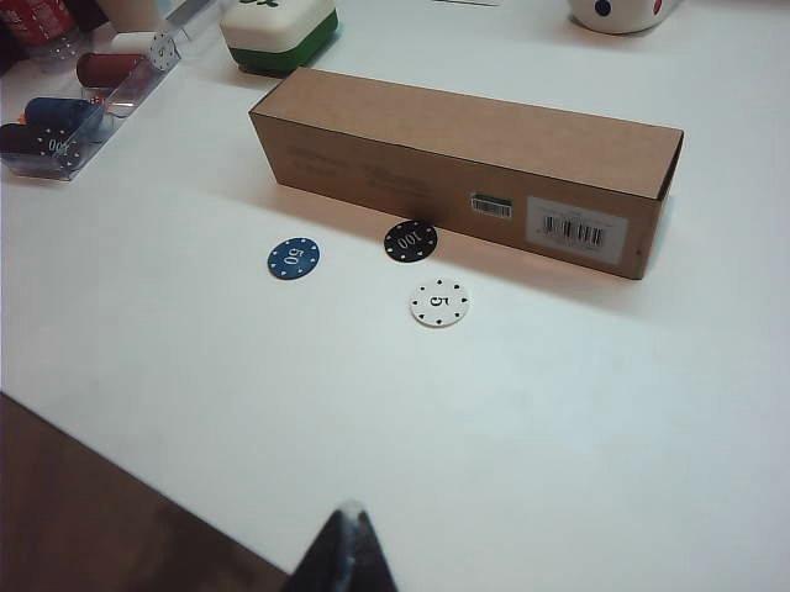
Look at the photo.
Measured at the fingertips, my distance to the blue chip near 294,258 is 32.9 centimeters.
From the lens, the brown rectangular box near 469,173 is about 35.4 centimeters away.
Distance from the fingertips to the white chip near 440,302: 27.4 centimeters.
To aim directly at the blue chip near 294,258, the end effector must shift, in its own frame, down.
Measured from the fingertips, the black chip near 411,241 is 31.7 centimeters away.
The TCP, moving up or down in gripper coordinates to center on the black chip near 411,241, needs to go 9.6 centimeters down.
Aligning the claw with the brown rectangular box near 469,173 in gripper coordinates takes 4.6 centimeters to the right and 3.8 centimeters down.
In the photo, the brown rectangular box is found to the right of the gripper.
